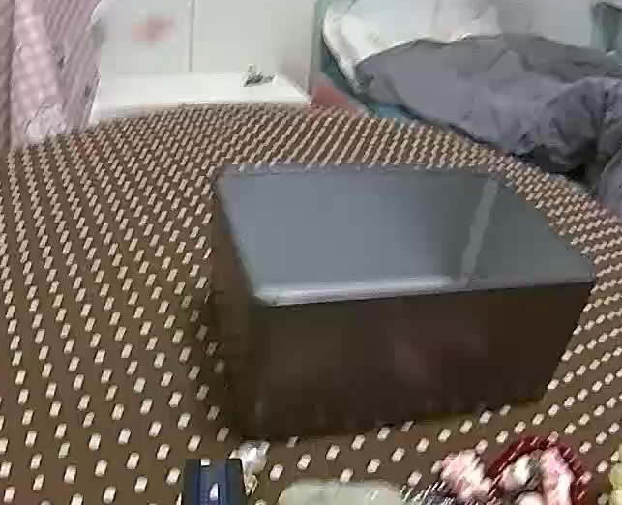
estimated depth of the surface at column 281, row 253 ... 20.2 cm.
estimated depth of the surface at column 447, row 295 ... 20.0 cm.
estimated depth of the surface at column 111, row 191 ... 36.6 cm.
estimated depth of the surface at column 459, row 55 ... 153.7 cm.
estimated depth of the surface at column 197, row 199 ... 36.6 cm.
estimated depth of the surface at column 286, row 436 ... 21.7 cm.
